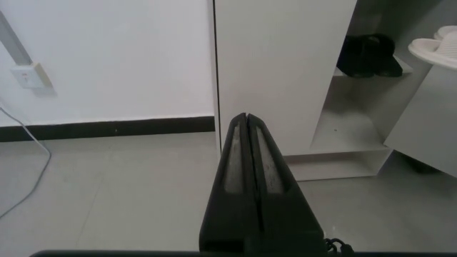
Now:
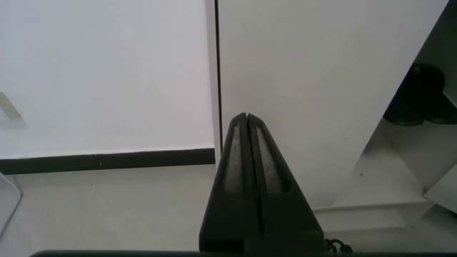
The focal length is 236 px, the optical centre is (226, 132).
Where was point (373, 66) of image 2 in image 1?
[323, 21]
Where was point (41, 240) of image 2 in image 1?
[69, 187]
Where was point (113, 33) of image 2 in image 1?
[133, 12]
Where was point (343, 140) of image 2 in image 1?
[309, 84]
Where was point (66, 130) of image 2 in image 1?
[88, 99]
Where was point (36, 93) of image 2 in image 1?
[67, 64]
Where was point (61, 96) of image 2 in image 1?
[87, 67]
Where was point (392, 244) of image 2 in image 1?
[361, 189]
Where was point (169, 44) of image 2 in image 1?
[177, 22]
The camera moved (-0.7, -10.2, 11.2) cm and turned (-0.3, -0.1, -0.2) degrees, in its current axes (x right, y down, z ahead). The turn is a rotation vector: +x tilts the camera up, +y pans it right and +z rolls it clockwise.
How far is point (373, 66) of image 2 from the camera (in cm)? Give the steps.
Same point in image 1: (323, 21)
Lens distortion: small
Without the rotation = (323, 21) rotated by (0.3, 0.1, 0.2) degrees = (324, 20)
Shift in x = 324 - 373 = -49 px
Pixels from centre = 324 - 226 = 98 px
Depth = (focal length * move right - pixels from centre * move ahead) / shift = (236 * (-0.7) - 98 * 11.2) / (-49) = (-165.2 - 1097.6) / (-49) = -1262.8 / (-49) = 25.8 cm
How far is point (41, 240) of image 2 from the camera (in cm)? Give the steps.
Same point in image 1: (69, 187)
Lens distortion: small
Without the rotation = (69, 187) rotated by (0.3, 0.1, 0.2) degrees = (70, 185)
Shift in y = 185 - 240 = -55 px
Pixels from centre = 185 - 132 = 53 px
Depth = (focal length * move down - pixels from centre * move ahead) / shift = (236 * (-10.2) - 53 * 11.2) / (-55) = (-2407.2 - 593.6) / (-55) = -3000.8 / (-55) = 54.6 cm
